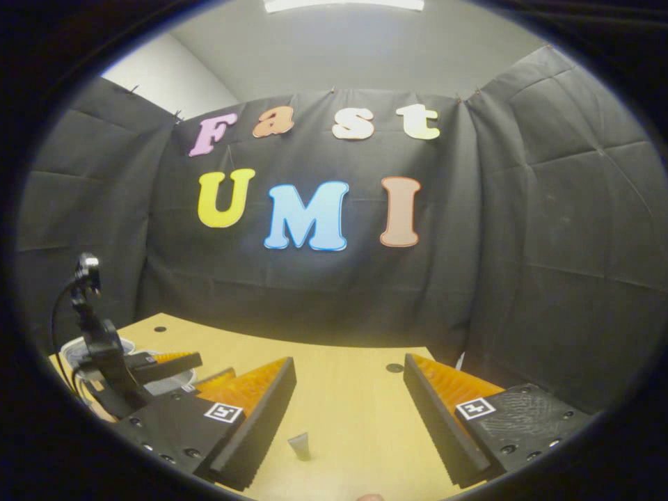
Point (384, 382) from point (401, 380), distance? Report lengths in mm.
About 46mm.
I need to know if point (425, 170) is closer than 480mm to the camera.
No.
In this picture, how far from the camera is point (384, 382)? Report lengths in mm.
About 471mm.
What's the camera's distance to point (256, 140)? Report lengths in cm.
About 89.9cm.
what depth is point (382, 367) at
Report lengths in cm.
About 55.0cm.
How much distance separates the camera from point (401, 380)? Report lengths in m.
About 0.470m.
